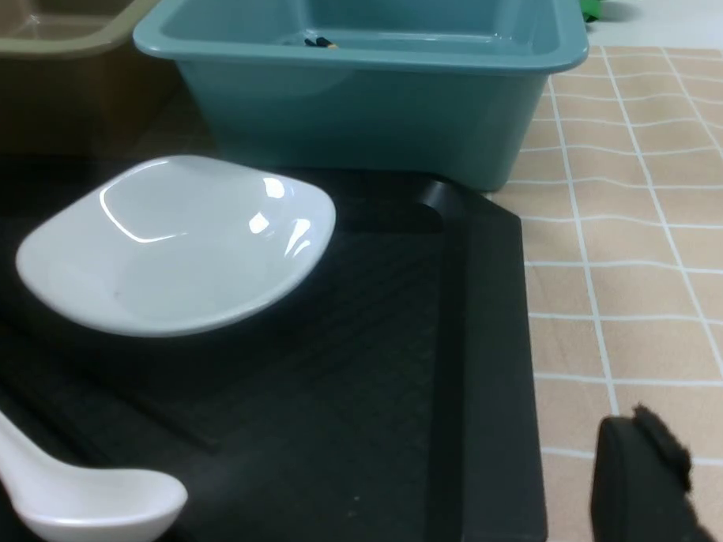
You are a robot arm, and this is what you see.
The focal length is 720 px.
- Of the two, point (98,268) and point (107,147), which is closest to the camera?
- Point (98,268)
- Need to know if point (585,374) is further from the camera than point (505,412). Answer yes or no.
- Yes
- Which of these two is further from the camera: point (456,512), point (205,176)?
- Point (205,176)
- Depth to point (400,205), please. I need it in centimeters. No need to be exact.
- 41 centimetres
